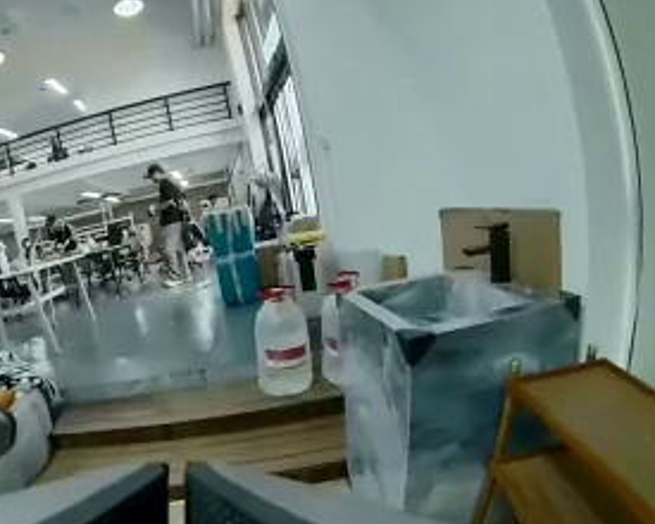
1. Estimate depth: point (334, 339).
1763 mm
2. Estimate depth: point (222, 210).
3038 mm
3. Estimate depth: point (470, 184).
1324 mm
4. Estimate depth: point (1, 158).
4678 mm
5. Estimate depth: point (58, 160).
5064 mm
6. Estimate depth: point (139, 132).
5793 mm
